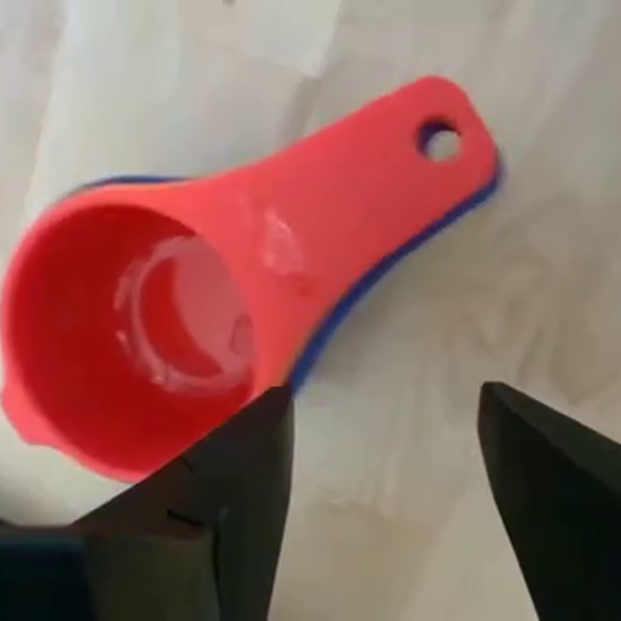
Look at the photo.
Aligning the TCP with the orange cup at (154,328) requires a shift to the left.
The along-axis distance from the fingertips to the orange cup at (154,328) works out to 7 cm.
